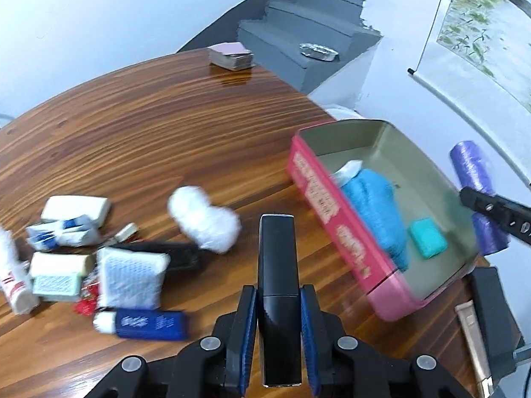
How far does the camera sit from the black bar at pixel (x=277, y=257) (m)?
around 0.115 m
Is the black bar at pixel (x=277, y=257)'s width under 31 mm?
yes
